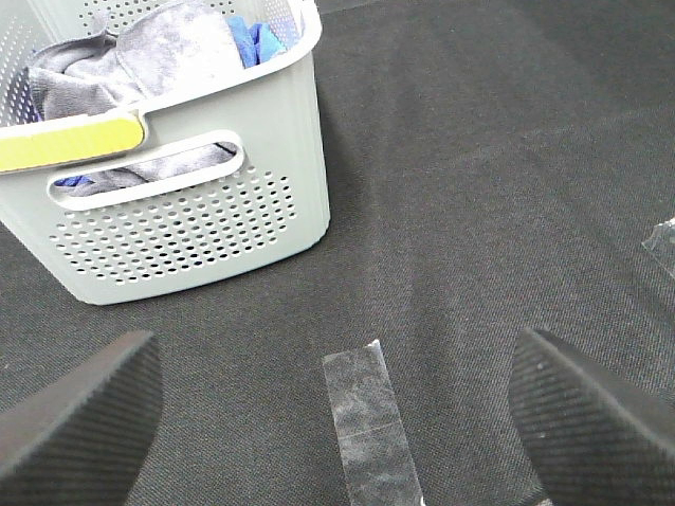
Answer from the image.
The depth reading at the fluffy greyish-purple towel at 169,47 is 0.52m.
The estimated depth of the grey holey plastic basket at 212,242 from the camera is 0.40m.
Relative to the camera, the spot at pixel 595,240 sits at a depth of 0.44m.
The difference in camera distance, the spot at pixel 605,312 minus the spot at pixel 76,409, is 0.31m.
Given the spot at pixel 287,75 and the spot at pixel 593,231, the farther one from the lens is the spot at pixel 593,231.
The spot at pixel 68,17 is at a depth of 0.57m.
